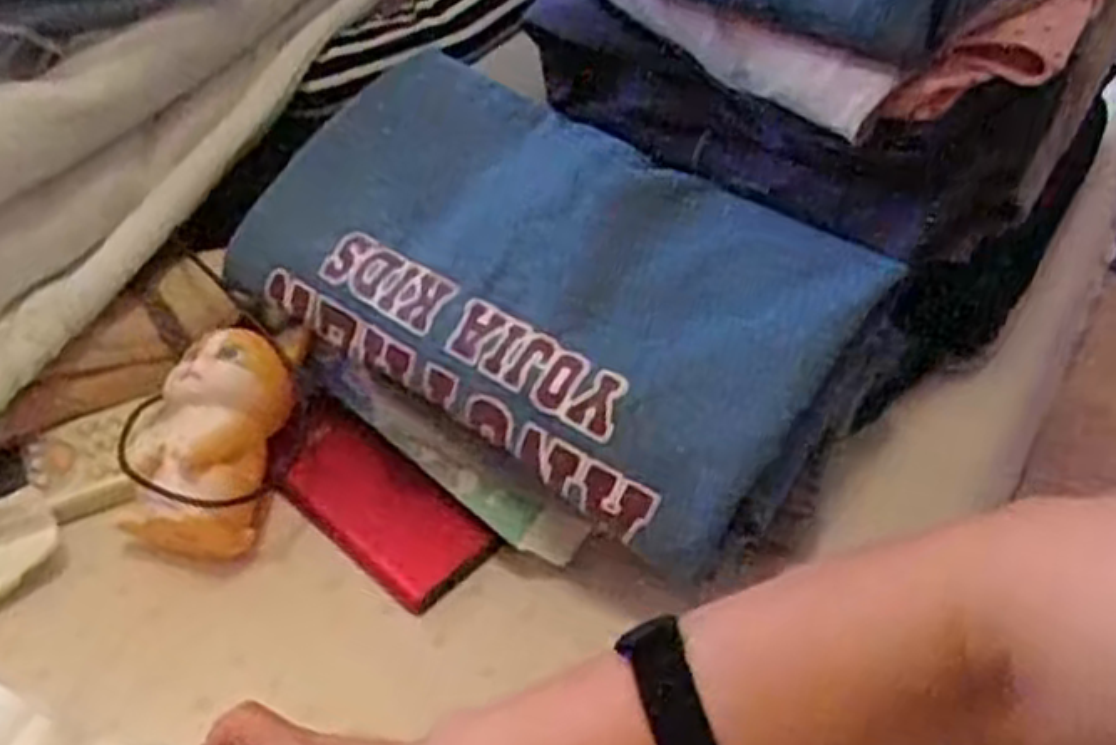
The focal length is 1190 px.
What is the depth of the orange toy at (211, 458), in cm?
59.4
